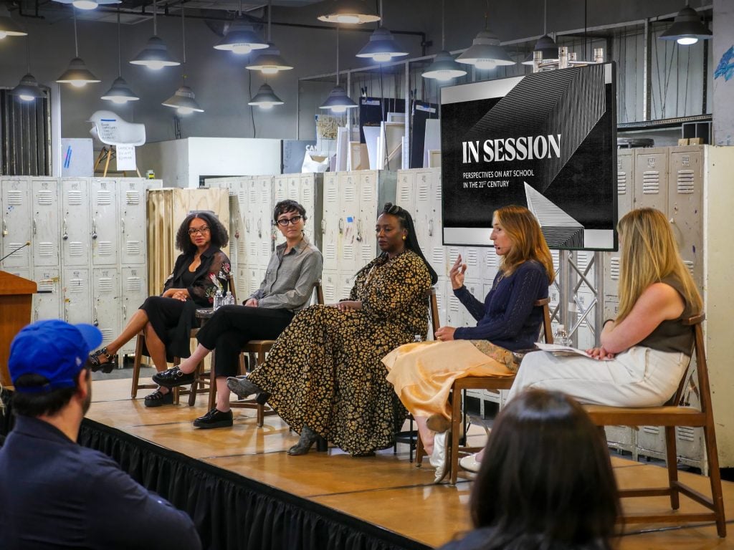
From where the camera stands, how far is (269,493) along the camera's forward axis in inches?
155

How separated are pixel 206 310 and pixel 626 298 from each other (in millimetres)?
2988

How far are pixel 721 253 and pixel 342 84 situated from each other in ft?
32.6

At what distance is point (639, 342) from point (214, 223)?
332 cm

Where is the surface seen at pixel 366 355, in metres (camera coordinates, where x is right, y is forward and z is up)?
(0.00, 4.49, -0.36)

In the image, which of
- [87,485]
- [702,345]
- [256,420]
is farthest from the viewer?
[256,420]

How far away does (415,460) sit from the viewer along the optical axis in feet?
14.9

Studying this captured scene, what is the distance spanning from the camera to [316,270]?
543 centimetres

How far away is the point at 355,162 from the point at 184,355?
2.82 meters

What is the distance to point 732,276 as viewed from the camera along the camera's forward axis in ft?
16.3

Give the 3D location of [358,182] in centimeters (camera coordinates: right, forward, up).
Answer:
(-7, 780, 71)

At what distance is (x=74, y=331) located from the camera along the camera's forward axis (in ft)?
6.47

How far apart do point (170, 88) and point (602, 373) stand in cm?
1223

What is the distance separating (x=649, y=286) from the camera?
336 cm

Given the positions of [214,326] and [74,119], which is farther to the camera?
[74,119]

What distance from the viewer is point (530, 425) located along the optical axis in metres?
1.31

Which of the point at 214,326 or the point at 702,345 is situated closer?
the point at 702,345

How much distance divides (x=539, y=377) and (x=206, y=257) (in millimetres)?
3043

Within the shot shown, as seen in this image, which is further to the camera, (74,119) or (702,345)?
(74,119)

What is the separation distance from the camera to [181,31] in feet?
48.2

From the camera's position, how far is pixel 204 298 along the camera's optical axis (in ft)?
19.6

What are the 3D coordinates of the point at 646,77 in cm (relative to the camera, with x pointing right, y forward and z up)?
(273, 982, 193)

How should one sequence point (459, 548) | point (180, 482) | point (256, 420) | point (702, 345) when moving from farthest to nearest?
1. point (256, 420)
2. point (180, 482)
3. point (702, 345)
4. point (459, 548)
